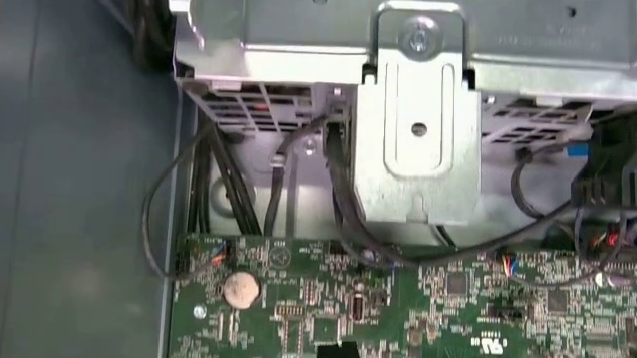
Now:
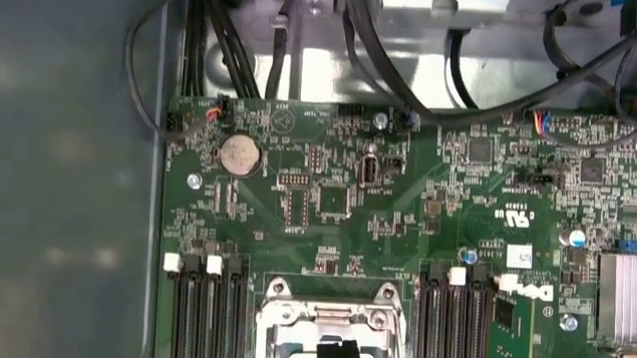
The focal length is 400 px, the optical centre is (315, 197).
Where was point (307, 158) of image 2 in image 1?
[302, 291]
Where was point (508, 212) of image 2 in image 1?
[483, 339]
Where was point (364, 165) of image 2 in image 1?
[353, 301]
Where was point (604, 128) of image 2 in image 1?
[567, 262]
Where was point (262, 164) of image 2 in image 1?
[261, 297]
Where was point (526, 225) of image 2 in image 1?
[499, 351]
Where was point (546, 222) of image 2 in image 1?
[517, 348]
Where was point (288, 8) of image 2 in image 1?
[285, 149]
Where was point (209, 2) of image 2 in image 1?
[214, 145]
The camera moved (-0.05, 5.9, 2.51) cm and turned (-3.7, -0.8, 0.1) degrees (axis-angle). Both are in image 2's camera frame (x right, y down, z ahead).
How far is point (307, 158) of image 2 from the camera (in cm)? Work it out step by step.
Same point in image 1: (302, 291)
Lens distortion: small
Corrected for the turn = (302, 291) rotated by (3.7, 0.8, -0.1) degrees = (308, 264)
Parallax in y = 264 − 158 = 106 px
Pixels from centre = 264 − 197 = 67 px
Depth = (focal length × move down − pixels from centre × move ahead) / parallax = (400 × 5.9 − 67 × 2.51) / 106 = (2360 − 168.17) / 106 = 2191.83 / 106 = 20.7 cm
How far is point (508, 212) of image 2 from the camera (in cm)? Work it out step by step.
Same point in image 1: (483, 339)
Lens distortion: small
Corrected for the turn = (483, 339) rotated by (3.7, 0.8, -0.1) degrees = (486, 311)
Parallax in y = 311 − 212 = 99 px
Pixels from centre = 311 − 197 = 114 px
Depth = (focal length × move down − pixels from centre × move ahead) / parallax = (400 × 5.9 − 114 × 2.51) / 99 = (2360 − 286.14) / 99 = 2073.86 / 99 = 20.9 cm
